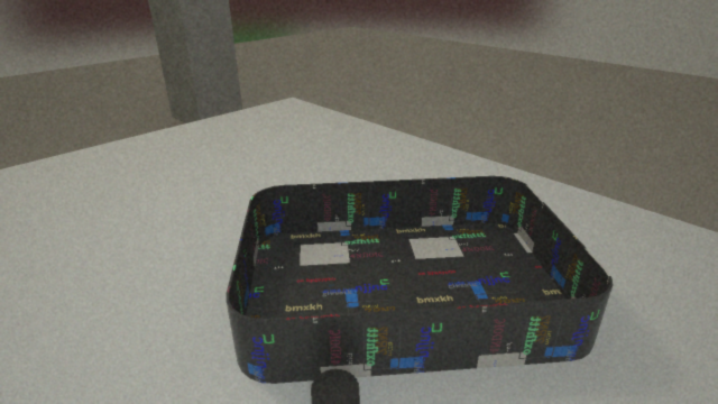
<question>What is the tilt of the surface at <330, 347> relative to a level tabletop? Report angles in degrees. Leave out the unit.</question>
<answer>90</answer>
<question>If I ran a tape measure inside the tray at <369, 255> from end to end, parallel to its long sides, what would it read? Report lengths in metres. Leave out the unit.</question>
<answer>0.262</answer>
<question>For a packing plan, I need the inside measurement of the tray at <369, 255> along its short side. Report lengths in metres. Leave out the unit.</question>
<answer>0.186</answer>
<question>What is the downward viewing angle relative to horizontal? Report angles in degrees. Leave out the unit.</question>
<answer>28</answer>
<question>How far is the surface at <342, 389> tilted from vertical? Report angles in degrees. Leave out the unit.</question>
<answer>90</answer>
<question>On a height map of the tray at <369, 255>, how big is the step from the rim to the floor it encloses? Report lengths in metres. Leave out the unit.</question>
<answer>0.054</answer>
